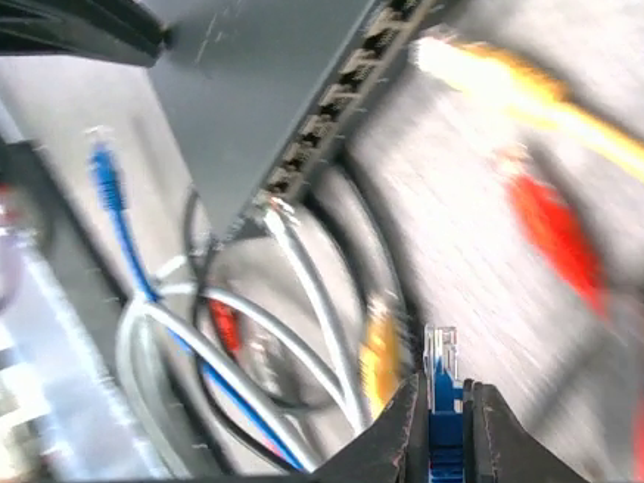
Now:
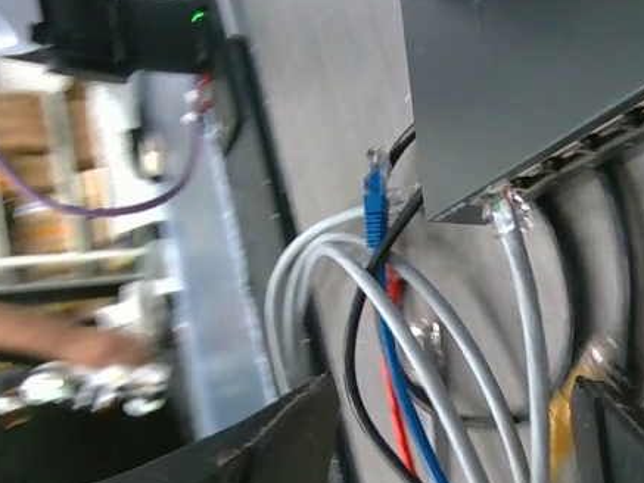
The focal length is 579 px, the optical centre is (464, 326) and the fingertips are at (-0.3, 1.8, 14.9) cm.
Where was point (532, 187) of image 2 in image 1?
[291, 191]
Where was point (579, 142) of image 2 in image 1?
[298, 143]
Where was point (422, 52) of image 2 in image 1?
[176, 113]
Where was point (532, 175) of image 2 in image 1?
[284, 181]
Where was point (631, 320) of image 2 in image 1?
[396, 269]
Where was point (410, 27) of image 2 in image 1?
[159, 94]
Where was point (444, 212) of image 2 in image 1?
[230, 231]
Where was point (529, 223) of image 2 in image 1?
[296, 221]
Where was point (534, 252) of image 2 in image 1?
[308, 242]
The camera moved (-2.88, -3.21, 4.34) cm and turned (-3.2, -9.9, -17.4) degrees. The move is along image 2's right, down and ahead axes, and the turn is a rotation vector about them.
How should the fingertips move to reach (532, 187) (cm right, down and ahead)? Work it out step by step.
Same point in image 1: (291, 191)
Lens distortion: small
With the camera's turn undone = (291, 191) rotated by (3.2, 9.9, 17.4) degrees = (444, 131)
Parallax in x = 444 − 532 = -88 px
Pixels from centre = 444 − 464 = -20 px
Depth = (focal length × move right − pixels from centre × move ahead) / parallax = (579 × (-2.88) − (-20) × 4.34) / (-88) = (-1667.52 − (-86.8)) / (-88) = -1580.72 / (-88) = 18.0 cm
Right of the camera = (x − centre x) × depth / focal length = (532 − 464) × 18.0 / 579 = 2.1 cm
Down from the camera = (y − centre y) × depth / focal length = (187 − 326) × 18.0 / 579 = -4.3 cm
From the fingertips = (right, down, depth) − fingertips = (2.1, -4.3, 18.0) − (-0.3, 1.8, 14.9) = (2.4, -6.1, 3.1) cm
Between the fingers? no
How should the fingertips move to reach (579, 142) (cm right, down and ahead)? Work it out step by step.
Same point in image 1: (298, 143)
Lens distortion: small
With the camera's turn undone = (298, 143) rotated by (3.2, 9.9, 17.4) degrees = (464, 86)
Parallax in x = 464 − 579 = -115 px
Pixels from centre = 464 − 464 = 0 px
Depth = (focal length × move right − pixels from centre × move ahead) / parallax = (579 × (-2.88) − 0 × 4.34) / (-115) = (-1667.52 − 0) / (-115) = -1667.52 / (-115) = 14.5 cm
Right of the camera = (x − centre x) × depth / focal length = (579 − 464) × 14.5 / 579 = 2.9 cm
Down from the camera = (y − centre y) × depth / focal length = (142 − 326) × 14.5 / 579 = -4.6 cm
From the fingertips = (right, down, depth) − fingertips = (2.9, -4.6, 14.5) − (-0.3, 1.8, 14.9) = (3.2, -6.4, -0.4) cm
Between the fingers? no
